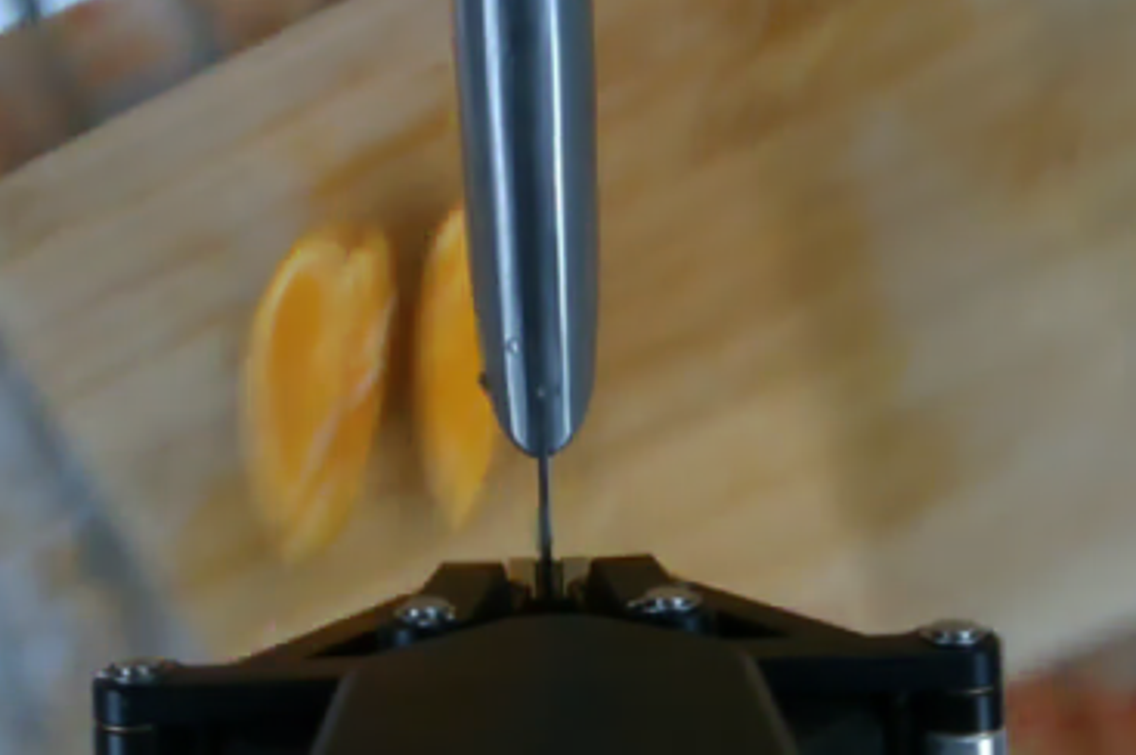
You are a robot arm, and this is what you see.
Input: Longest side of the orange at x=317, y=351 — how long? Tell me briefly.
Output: 8.1 cm or so.
